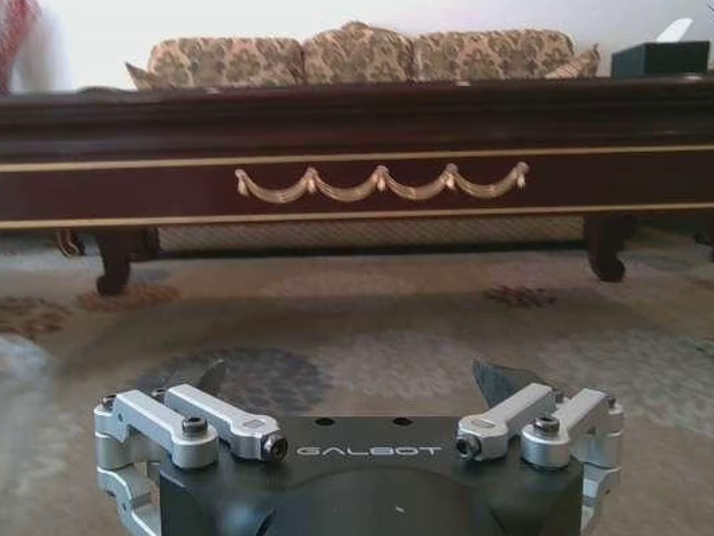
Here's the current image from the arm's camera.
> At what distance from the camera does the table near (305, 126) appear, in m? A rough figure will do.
Estimated at 0.80 m.
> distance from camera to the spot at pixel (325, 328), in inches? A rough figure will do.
About 49 in.
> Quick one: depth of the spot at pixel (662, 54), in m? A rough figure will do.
0.98 m or so.
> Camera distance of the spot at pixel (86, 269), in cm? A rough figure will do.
Depth: 187 cm.
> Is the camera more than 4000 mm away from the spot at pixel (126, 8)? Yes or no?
No
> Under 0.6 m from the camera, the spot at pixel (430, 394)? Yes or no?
No
